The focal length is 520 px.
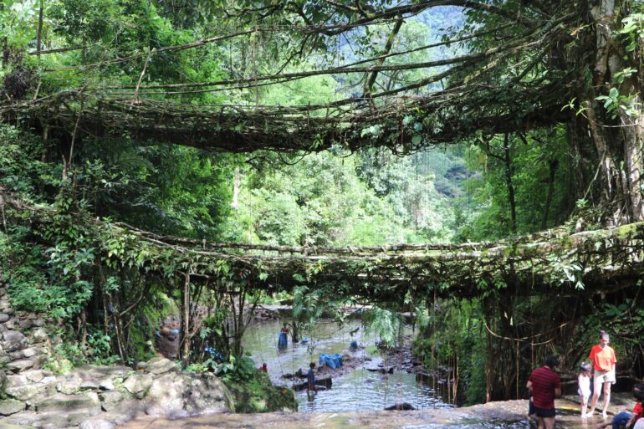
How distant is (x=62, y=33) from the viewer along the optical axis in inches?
414

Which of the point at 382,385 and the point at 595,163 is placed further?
the point at 382,385

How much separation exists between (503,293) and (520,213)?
4754 mm

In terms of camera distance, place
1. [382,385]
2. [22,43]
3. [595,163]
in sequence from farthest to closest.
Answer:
1. [382,385]
2. [22,43]
3. [595,163]

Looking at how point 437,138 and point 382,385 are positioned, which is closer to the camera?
point 437,138

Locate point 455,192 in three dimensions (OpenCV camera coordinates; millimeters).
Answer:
(10756, -1753, 42062)

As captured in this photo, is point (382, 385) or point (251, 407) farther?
point (382, 385)

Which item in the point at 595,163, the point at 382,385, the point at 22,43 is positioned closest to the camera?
the point at 595,163

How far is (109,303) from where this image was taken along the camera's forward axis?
354 inches

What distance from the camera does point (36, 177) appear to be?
8.88 meters

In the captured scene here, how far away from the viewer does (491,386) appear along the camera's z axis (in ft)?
27.6

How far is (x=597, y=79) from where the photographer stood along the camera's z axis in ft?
22.7

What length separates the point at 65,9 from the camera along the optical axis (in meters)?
10.1

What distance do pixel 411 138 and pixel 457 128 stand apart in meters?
0.68

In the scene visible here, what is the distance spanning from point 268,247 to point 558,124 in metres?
5.09

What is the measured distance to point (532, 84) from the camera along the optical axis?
720 cm

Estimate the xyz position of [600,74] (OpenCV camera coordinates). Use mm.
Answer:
(3686, -1846, 6895)

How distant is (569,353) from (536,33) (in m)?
4.95

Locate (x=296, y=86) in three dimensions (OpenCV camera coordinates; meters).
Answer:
(-1.38, -6.91, 28.17)

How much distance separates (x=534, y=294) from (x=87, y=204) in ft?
23.2

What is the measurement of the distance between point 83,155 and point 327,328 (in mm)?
11616

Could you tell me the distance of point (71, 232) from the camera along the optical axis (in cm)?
819

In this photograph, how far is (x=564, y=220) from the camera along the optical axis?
860cm
